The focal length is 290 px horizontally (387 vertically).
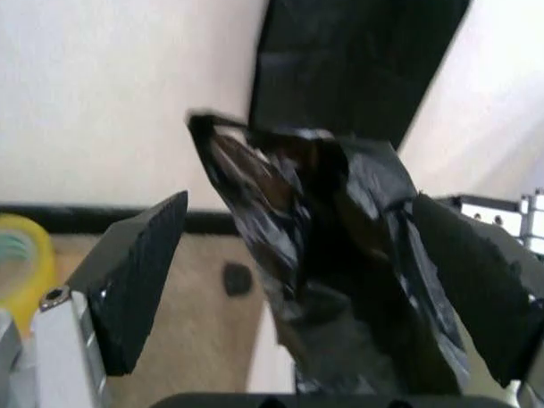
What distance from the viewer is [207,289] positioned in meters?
0.535

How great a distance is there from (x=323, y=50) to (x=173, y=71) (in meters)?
0.218

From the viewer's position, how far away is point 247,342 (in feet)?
1.651

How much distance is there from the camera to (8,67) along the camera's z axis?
35.7cm

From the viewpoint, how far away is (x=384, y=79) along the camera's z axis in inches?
18.05

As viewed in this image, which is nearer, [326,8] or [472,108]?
[326,8]

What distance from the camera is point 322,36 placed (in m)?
0.411

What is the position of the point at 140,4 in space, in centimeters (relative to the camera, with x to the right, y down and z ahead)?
(-16.1, -18.4, 35.4)

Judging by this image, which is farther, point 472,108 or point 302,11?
point 472,108

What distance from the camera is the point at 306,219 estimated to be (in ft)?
0.720

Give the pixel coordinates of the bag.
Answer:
[330,254]

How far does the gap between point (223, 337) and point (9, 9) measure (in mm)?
433

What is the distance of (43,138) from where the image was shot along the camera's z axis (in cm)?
41.3

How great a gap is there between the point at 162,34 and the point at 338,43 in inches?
9.88

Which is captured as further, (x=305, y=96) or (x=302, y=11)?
(x=305, y=96)

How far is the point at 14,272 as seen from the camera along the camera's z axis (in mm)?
384

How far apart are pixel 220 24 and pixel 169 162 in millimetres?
190

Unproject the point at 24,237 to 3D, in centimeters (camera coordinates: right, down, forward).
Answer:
(-32.7, 3.4, 38.3)
